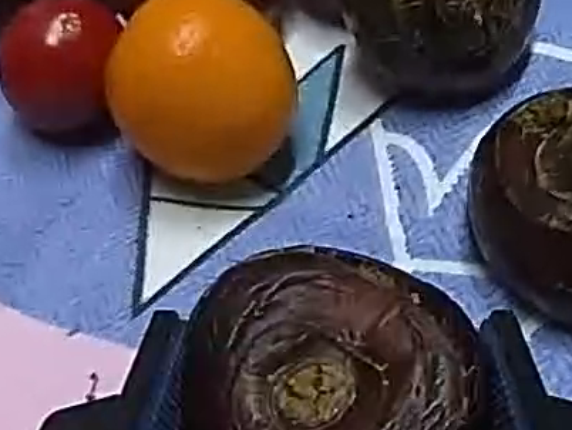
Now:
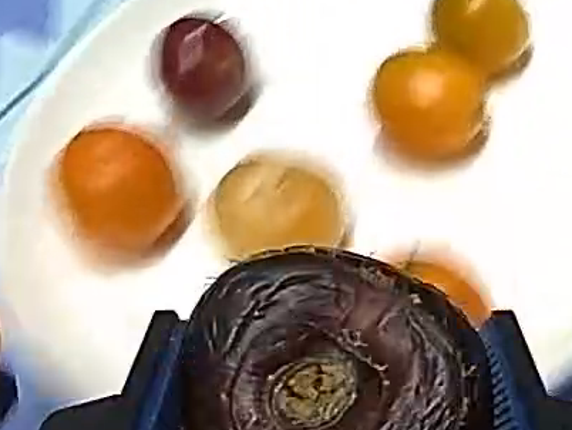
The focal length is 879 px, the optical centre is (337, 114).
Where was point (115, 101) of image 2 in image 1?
out of view
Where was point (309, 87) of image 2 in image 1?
out of view
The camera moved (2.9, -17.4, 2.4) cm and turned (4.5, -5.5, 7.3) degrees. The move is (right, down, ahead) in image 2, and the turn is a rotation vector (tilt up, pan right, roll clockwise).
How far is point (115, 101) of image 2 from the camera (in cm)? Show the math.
In image 1: out of view, so can't triangulate
Depth ≈ 36.0 cm
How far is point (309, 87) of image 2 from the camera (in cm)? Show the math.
In image 1: out of view, so can't triangulate
Depth ≈ 35.4 cm
